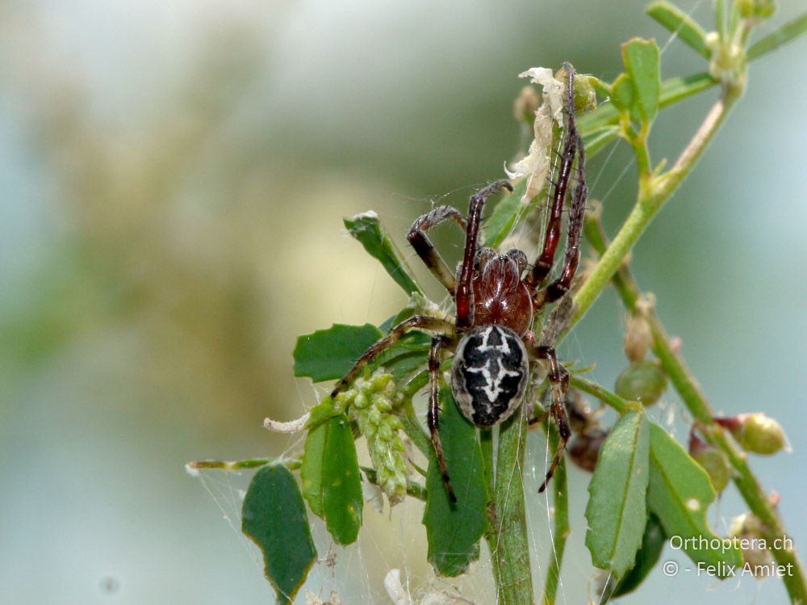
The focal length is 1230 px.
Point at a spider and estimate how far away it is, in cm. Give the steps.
Location: (495, 308)
Opposite edges: (447, 489), (573, 73)
Apparent size = √((573 − 447)² + (489 − 73)²) = 435 px
Actual size ≈ 2.4 cm
Depth = focal length × actual size ÷ apparent size = 1230 × 2.4 ÷ 435 = 6.8 cm
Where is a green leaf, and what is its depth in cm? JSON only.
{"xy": [468, 490], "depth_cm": 5.5}
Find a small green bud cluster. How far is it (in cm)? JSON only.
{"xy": [379, 428], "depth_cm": 5.4}
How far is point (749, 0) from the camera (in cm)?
6.5
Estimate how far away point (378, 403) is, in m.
0.06
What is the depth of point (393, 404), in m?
0.06
